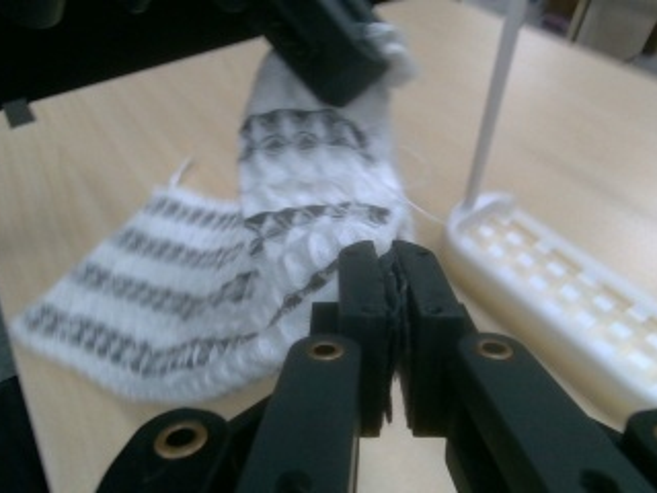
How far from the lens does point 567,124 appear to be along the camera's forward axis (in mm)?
391

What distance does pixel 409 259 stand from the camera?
9.6 centimetres

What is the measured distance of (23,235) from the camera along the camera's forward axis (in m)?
0.304

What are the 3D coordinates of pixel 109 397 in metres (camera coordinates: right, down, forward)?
(-0.110, 0.076, 0.227)

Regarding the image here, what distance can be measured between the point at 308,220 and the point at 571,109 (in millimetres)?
392

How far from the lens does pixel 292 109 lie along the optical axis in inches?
5.54

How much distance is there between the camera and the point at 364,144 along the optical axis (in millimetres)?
131

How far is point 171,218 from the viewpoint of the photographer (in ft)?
1.026

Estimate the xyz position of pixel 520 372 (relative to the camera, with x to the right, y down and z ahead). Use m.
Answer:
(0.027, 0.018, 0.062)

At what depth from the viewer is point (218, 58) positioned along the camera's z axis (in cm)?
48.0

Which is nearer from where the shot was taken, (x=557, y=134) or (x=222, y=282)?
(x=222, y=282)

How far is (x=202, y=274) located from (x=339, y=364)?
0.229m

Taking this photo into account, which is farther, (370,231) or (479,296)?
(479,296)

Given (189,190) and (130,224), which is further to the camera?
(189,190)

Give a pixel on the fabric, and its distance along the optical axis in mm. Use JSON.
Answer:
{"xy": [216, 288], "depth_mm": 267}

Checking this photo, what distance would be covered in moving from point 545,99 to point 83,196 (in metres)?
0.411

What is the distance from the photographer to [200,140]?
377 millimetres

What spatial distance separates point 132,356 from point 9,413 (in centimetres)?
15.2
